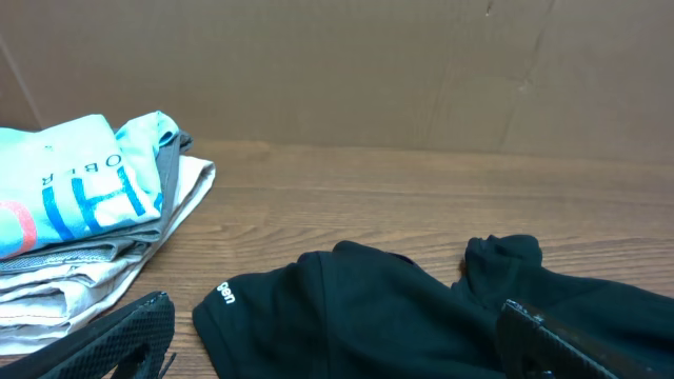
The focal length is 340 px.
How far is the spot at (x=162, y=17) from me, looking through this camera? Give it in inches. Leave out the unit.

19.2

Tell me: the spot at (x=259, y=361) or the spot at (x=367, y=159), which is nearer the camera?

spot at (x=259, y=361)

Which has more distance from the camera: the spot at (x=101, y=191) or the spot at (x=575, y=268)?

spot at (x=575, y=268)

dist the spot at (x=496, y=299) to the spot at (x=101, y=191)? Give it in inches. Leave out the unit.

14.0

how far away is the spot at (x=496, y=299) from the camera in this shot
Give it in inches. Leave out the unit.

12.2

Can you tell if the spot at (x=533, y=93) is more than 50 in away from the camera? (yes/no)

no

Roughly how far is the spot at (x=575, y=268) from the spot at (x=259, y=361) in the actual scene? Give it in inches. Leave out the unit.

13.7

